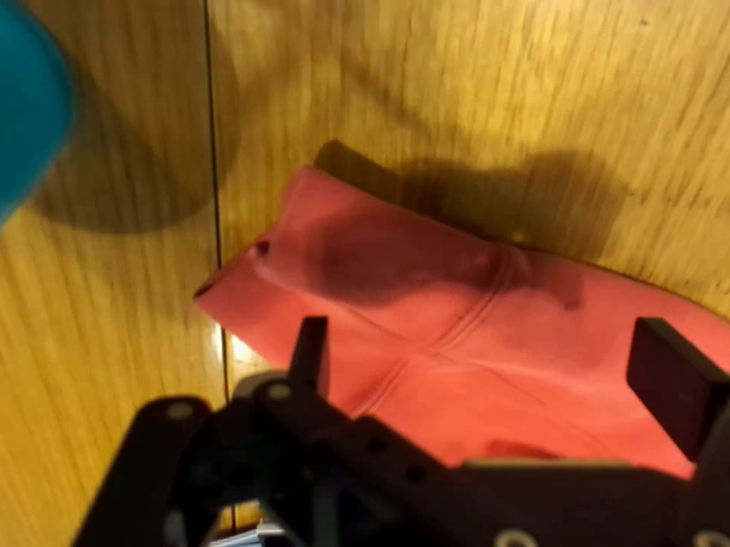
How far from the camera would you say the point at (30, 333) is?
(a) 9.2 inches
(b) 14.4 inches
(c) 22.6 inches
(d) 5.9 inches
a
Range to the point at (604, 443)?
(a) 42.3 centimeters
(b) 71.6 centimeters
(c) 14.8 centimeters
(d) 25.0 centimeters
d
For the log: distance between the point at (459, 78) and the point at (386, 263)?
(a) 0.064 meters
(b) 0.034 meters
a
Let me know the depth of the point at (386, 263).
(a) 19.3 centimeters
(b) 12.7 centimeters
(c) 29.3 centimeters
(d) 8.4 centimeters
a
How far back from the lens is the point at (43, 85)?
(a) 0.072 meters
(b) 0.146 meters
b
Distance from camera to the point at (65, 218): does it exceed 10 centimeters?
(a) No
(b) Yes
b
